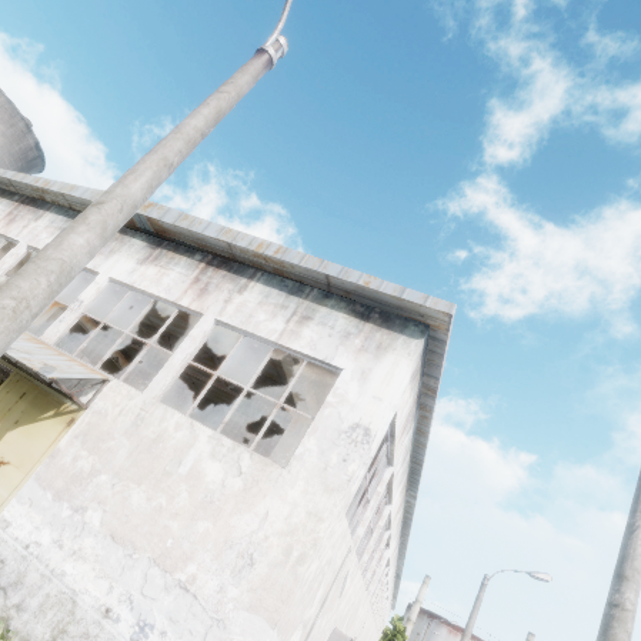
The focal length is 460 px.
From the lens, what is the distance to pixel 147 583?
8010mm

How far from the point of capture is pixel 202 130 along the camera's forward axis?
5253mm

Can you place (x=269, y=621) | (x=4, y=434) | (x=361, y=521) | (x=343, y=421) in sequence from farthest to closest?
(x=361, y=521) > (x=4, y=434) > (x=343, y=421) > (x=269, y=621)

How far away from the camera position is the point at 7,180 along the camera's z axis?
647 inches

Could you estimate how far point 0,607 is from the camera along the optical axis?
313 inches

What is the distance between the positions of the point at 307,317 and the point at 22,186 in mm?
12745

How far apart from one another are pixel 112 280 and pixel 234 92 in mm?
9514

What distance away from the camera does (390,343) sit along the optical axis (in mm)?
10701

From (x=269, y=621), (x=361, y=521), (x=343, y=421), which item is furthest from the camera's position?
(x=361, y=521)

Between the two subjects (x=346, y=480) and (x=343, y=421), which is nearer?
(x=346, y=480)

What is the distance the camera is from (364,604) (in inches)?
854

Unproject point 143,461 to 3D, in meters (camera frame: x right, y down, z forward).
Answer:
(-3.90, 3.12, 9.51)

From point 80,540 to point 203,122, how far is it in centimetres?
833

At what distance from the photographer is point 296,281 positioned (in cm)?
1235

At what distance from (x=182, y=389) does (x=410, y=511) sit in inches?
583

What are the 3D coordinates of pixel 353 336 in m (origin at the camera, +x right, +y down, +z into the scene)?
(0.73, 0.41, 10.94)

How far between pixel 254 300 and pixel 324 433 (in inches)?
166

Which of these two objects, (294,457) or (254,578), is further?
(294,457)

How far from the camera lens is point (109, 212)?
14.5 ft

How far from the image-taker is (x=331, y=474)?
896cm

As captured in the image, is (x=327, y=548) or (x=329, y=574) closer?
(x=327, y=548)

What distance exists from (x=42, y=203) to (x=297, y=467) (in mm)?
14017

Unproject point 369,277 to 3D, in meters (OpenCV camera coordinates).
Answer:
(1.10, -0.98, 11.15)
